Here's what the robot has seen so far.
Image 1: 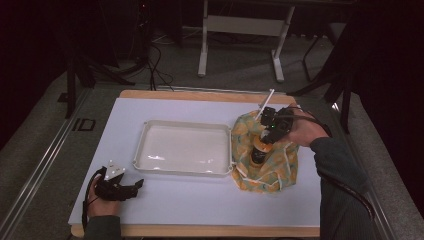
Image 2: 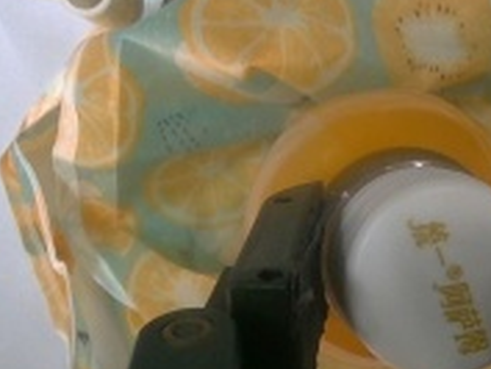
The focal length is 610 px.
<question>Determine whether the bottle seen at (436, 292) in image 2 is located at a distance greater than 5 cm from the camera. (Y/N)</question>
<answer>Y</answer>
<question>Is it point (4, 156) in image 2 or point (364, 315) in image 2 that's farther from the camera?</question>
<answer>point (4, 156) in image 2</answer>
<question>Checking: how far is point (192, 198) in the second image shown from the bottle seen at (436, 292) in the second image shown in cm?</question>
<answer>16.4</answer>
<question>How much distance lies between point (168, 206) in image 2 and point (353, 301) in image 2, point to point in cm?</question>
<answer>15.8</answer>
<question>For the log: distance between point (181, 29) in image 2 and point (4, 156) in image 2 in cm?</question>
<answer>10.8</answer>
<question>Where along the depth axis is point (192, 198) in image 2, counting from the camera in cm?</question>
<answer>24.1</answer>
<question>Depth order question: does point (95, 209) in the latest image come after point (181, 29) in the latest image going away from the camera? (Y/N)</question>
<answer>Y</answer>
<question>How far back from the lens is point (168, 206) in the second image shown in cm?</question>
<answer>23.9</answer>
